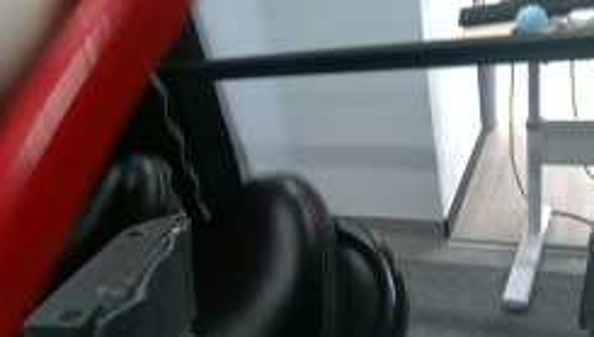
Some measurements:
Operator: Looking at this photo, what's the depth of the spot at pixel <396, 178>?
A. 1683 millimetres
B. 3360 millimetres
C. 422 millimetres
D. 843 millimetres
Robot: A
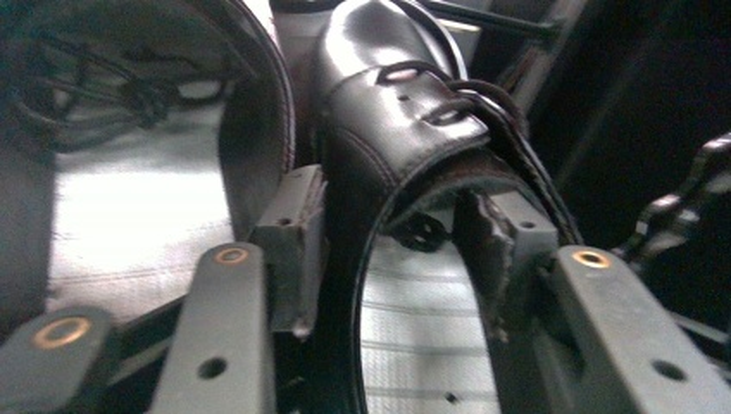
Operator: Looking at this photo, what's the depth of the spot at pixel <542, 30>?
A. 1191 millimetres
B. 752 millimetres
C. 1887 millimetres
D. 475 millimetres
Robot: A
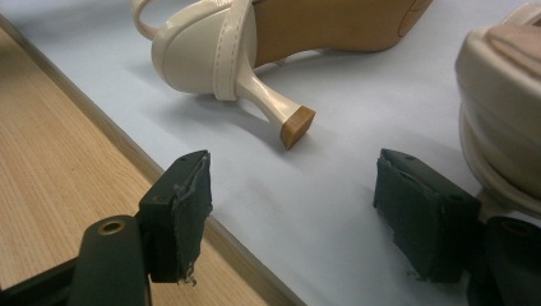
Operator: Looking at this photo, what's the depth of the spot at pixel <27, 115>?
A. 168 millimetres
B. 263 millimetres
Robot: A
